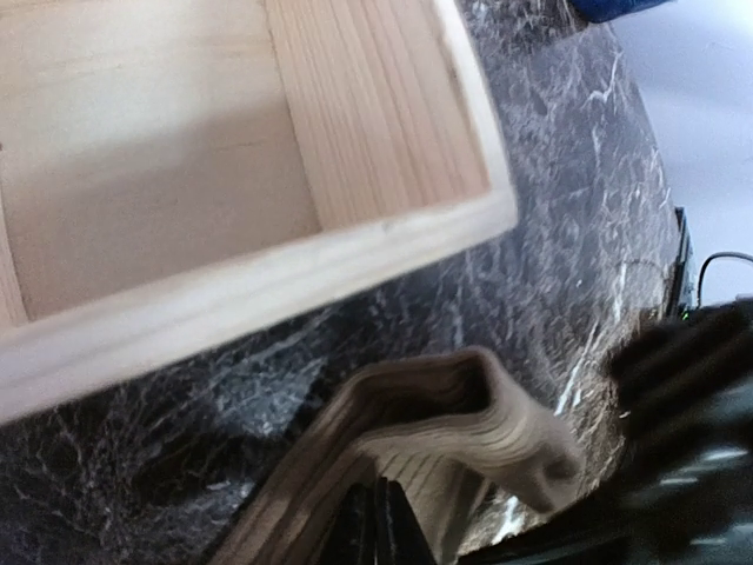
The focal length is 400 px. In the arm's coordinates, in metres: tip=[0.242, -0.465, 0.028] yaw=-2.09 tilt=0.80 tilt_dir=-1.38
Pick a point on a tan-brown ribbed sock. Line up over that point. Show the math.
Tan-brown ribbed sock: pixel (442, 424)
Going straight down, the gripper lands at: (340, 476)
Gap right in the picture ≈ 0.016 m
Gap up in the picture ≈ 0.017 m
Picture right, in the arm's axes = (cos(yaw), sin(yaw)) = (cos(-2.09), sin(-2.09)) = (-0.496, -0.868)
Picture up, in the arm's axes = (-sin(yaw), cos(yaw)) = (0.868, -0.496)
Move = gap right × picture right + gap up × picture up = 0.016 × (-0.496, -0.868) + 0.017 × (0.868, -0.496) = (0.007, -0.022) m
New position = tip + move = (0.242, -0.465) + (0.007, -0.022) = (0.249, -0.487) m
Distance to move = √(0.007² + (-0.022)²) = 0.023 m
Lined up before moving (within 0.02 m)? 0.023 ≥ 0.02, so no
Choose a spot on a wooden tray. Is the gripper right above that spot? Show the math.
Wooden tray: pixel (224, 167)
Going straight down, the gripper lands at: (340, 476)
Gap right in the picture ≈ -0.032 m
Gap up in the picture ≈ 0.078 m
Picture right, in the arm's axes = (cos(yaw), sin(yaw)) = (cos(-2.09), sin(-2.09)) = (-0.496, -0.868)
Picture up, in the arm's axes = (-sin(yaw), cos(yaw)) = (0.868, -0.496)
Move = gap right × picture right + gap up × picture up = -0.032 × (-0.496, -0.868) + 0.078 × (0.868, -0.496) = (0.084, -0.011) m
New position = tip + move = (0.242, -0.465) + (0.084, -0.011) = (0.326, -0.476) m
Distance to move = √(0.084² + (-0.011)²) = 0.085 m
Lined up (within 0.02 m)? 0.085 ≥ 0.02, so no
